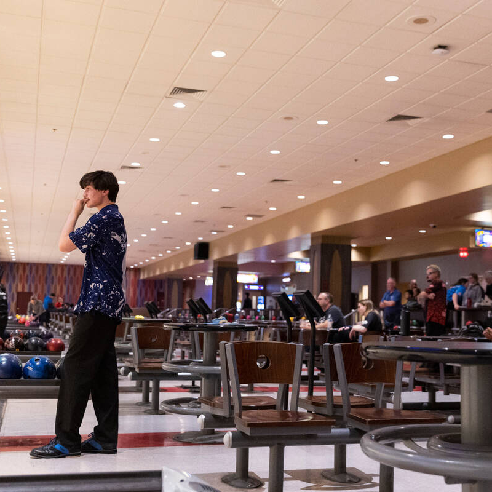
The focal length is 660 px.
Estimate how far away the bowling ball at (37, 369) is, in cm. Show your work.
Endpoints: (22, 367), (56, 367)
True size: about 19.9 cm
Size in the image = 56 - 22 = 34 px
Distance from the camera = focal length * true size / size in the image = 660 * 19.9 / 34 = 386.3 cm
